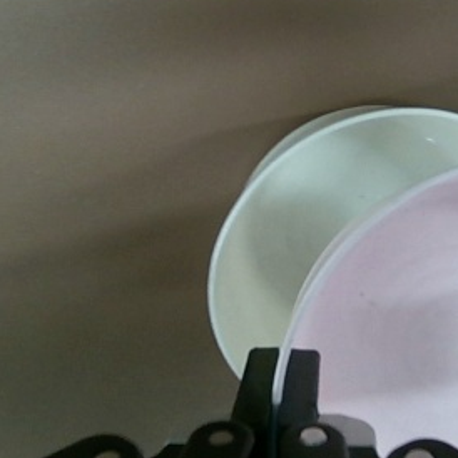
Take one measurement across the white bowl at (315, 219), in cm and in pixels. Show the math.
Actual size ≈ 10.5 cm
Edge pixels: (208, 301), (443, 110)
Size in pixels = √((443 − 208)² + (301 − 110)²) = 303 px
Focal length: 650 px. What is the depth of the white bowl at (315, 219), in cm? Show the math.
Depth = focal length × actual size / size in pixels = 650 × 10.5 / 303 = 22.5 cm
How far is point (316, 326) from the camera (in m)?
0.179
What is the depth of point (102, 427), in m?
0.269
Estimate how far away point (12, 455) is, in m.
0.263
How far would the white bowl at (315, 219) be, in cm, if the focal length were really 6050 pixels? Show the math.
Depth = focal length × actual size / size in pixels = 6050 × 10.5 / 303 = 209.7 cm
